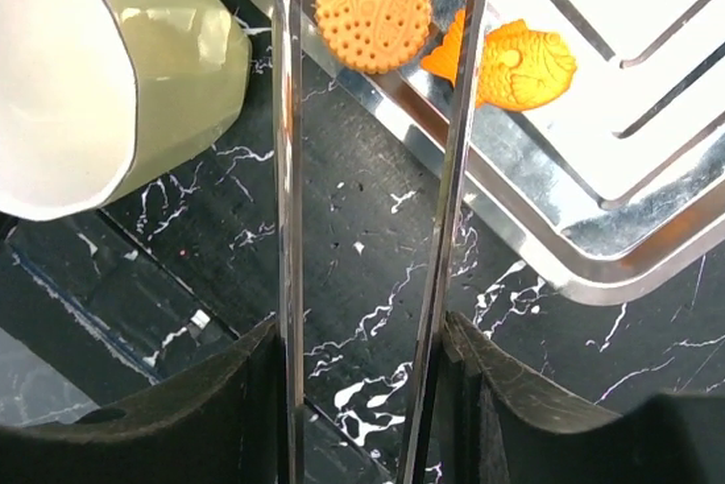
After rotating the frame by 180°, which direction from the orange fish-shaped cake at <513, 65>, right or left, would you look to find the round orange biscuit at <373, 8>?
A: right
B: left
A: right
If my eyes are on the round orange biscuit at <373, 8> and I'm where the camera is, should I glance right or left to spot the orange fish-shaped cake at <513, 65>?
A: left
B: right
B: right
